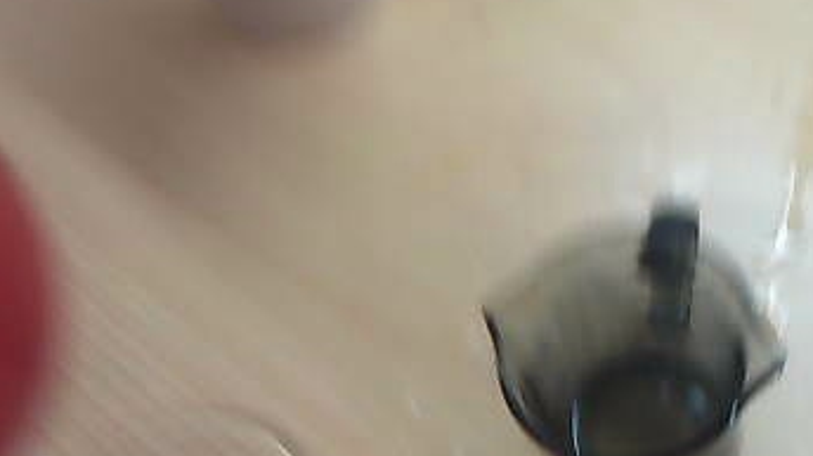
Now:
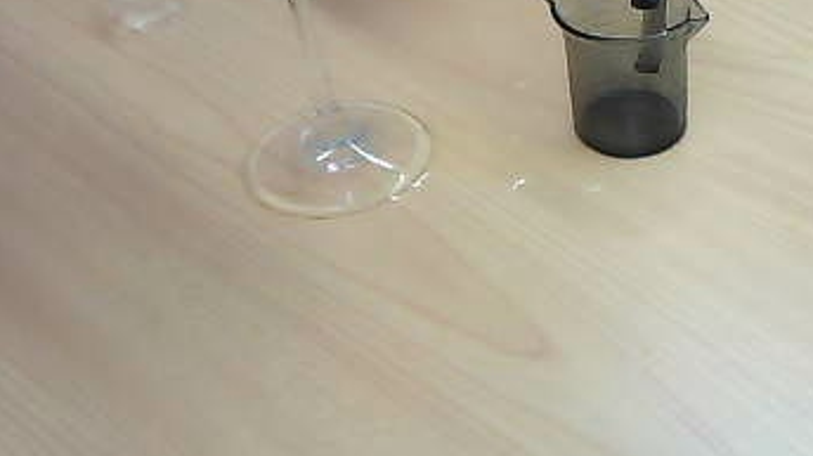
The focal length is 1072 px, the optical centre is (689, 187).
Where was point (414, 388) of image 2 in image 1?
out of view
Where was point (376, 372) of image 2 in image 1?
out of view
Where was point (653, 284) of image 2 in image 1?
out of view
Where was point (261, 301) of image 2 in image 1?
out of view
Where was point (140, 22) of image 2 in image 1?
out of view
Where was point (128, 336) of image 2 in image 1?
out of view
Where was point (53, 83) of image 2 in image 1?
out of view
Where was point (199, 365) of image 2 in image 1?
out of view
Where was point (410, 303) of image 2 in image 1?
out of view
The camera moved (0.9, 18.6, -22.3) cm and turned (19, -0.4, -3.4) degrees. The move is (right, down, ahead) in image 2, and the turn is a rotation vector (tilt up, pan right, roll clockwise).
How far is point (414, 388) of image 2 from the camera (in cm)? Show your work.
Match in image 1: out of view, so can't triangulate
Estimated depth ≈ 36.4 cm
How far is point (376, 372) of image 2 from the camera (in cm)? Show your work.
Match in image 1: out of view, so can't triangulate
Estimated depth ≈ 37.0 cm
